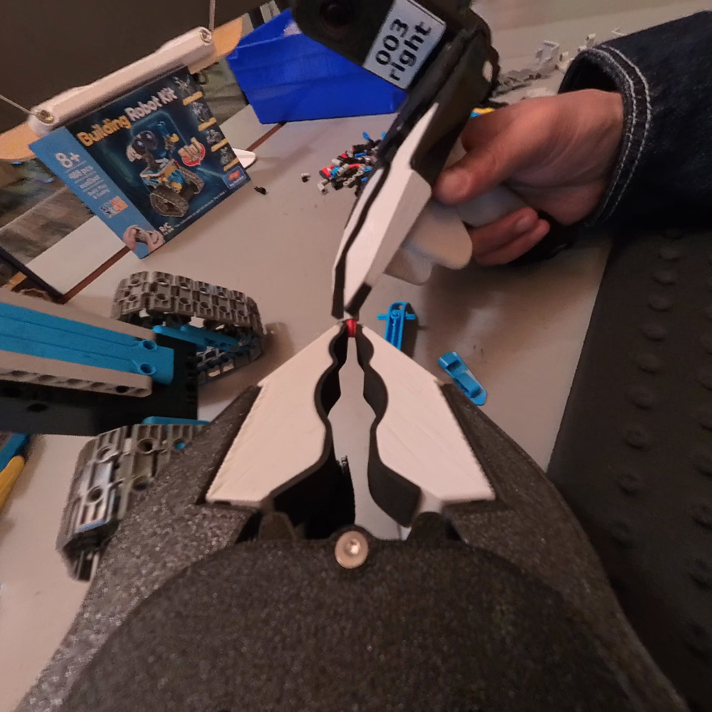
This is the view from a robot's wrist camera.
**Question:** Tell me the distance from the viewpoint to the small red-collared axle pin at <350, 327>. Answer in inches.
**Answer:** approx. 5.4 in

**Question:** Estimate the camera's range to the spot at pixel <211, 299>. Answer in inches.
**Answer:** approx. 8.1 in

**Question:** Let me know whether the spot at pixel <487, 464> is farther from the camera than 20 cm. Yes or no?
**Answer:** no

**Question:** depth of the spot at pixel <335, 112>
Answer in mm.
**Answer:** approx. 472 mm

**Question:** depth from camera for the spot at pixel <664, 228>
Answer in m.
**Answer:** approx. 0.196 m

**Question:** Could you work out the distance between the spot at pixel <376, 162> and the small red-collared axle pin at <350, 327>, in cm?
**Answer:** approx. 13.1 cm

